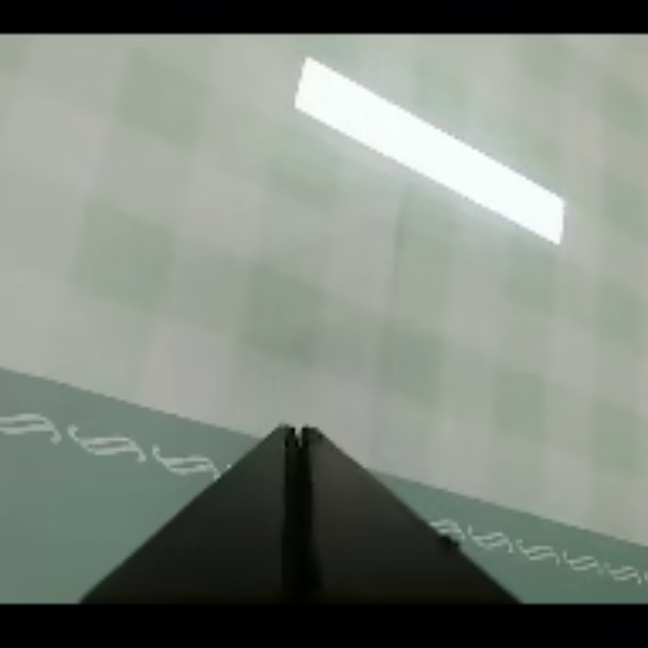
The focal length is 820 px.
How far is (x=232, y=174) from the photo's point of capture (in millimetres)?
380

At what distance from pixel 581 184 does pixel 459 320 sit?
0.153 meters

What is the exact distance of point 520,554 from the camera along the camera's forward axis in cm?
43.1

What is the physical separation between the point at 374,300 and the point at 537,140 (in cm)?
17.8

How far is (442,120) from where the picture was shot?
46.6cm

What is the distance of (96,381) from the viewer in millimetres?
323

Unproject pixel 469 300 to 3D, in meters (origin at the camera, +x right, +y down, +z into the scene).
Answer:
(0.080, -0.013, 0.448)

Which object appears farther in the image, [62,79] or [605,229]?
[605,229]

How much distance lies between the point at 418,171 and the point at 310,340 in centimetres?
12.6

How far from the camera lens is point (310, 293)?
390 mm

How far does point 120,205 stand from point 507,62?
0.283m

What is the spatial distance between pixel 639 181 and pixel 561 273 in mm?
118

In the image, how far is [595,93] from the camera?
0.554 m

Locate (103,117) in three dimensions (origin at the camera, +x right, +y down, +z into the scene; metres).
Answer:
(-0.095, -0.089, 0.350)

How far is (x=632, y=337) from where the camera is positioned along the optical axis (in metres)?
0.523

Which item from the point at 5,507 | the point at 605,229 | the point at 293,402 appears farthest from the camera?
the point at 605,229

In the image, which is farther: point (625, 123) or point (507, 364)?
point (625, 123)

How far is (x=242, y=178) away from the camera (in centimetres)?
38.3

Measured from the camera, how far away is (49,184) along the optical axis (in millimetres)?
330

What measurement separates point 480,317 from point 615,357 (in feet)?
0.377

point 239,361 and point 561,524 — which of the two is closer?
point 239,361

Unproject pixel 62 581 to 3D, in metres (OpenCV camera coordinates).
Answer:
(-0.097, 0.096, 0.300)

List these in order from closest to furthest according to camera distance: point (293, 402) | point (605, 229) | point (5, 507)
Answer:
point (5, 507)
point (293, 402)
point (605, 229)
